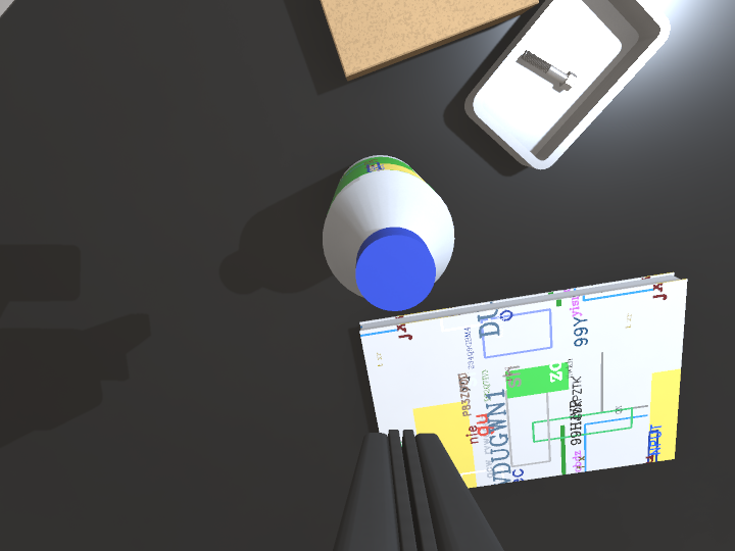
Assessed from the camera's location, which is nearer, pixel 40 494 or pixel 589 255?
pixel 589 255

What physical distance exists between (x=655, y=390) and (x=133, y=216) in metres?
0.42

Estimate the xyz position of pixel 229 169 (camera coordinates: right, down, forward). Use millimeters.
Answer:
(-95, -73, 308)

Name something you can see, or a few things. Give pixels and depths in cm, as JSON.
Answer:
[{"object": "bottle", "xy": [389, 251], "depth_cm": 16.3}, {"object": "bolt", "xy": [551, 70], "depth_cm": 28.0}, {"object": "book", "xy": [537, 379], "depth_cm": 34.8}, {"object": "tray", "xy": [577, 48], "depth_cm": 28.2}]

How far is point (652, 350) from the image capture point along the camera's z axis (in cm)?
34.0

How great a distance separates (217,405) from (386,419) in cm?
14.0

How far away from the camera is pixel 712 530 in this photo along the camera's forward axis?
16.64 inches

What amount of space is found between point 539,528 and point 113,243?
17.43 inches

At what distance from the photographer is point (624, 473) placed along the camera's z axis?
0.40 metres

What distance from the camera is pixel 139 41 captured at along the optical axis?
0.922 feet

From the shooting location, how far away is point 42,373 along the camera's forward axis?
0.36 metres

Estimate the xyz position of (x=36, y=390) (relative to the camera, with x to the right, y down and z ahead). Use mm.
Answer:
(-270, 94, 364)

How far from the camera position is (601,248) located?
1.081 ft

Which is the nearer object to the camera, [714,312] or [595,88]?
[595,88]

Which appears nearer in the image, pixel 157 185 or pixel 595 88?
pixel 595 88

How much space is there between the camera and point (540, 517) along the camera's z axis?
415mm

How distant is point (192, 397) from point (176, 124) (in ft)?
0.70

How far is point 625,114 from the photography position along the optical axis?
0.30 m
